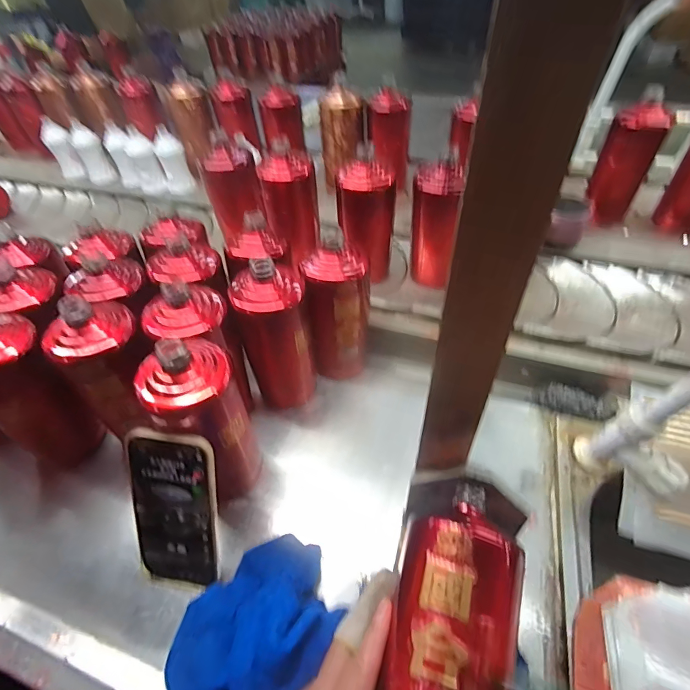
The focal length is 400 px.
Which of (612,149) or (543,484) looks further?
(612,149)

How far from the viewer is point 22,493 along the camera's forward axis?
458 mm

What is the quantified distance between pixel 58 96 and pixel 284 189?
713 millimetres

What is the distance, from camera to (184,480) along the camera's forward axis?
34.1 cm

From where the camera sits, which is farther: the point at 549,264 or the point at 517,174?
the point at 549,264

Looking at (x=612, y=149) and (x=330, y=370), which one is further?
(x=612, y=149)

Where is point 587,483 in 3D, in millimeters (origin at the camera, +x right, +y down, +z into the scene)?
(262, 149, 432)

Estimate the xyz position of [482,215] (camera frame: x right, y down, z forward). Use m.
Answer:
(0.063, -0.059, 0.183)

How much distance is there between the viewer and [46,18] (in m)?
1.315

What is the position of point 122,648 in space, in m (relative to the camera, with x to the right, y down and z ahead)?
(-0.193, 0.263, 0.347)

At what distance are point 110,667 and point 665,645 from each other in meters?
0.458

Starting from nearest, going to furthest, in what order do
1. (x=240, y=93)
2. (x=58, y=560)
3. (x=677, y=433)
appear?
1. (x=58, y=560)
2. (x=677, y=433)
3. (x=240, y=93)

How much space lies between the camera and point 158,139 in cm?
75.9

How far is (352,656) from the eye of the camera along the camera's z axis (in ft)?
0.888

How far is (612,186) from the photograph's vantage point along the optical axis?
2.066 ft

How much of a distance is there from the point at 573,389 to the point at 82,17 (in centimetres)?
201.3

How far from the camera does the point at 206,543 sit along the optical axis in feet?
1.181

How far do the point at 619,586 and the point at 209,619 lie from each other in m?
0.363

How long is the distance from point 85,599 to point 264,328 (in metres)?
0.309

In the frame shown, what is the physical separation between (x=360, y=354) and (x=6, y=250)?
0.444 m

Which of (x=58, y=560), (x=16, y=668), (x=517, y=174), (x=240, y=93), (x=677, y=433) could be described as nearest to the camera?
(x=517, y=174)

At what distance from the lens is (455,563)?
0.870ft

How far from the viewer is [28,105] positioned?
0.906 meters
